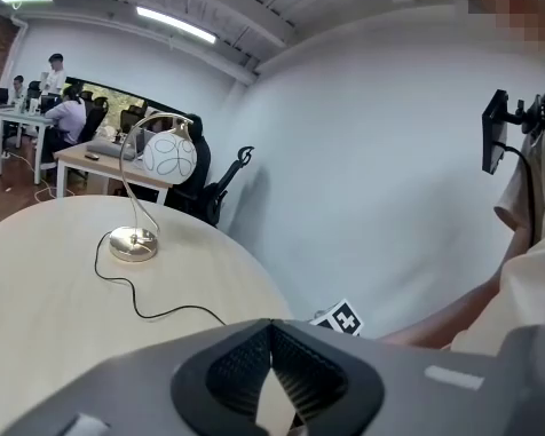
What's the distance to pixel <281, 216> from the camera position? Somewhere near 1217 millimetres.
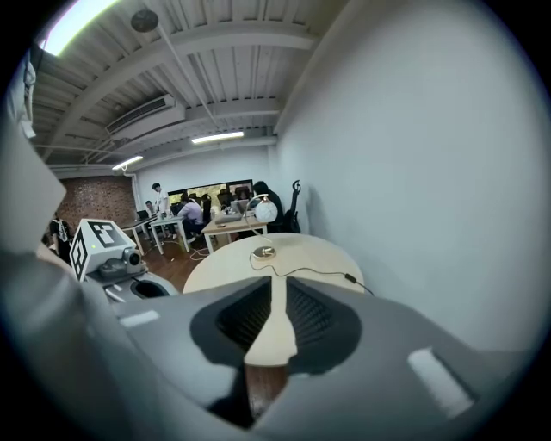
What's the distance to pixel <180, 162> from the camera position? Somewhere near 3507 millimetres.
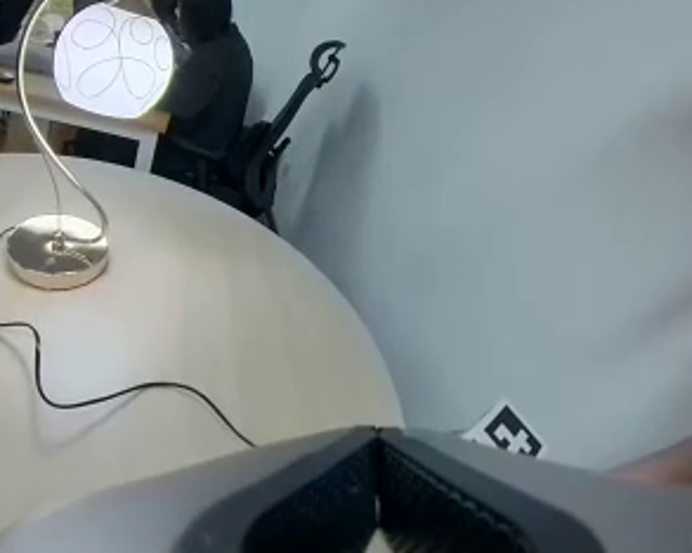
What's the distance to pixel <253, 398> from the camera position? Somewhere near 433 millimetres.
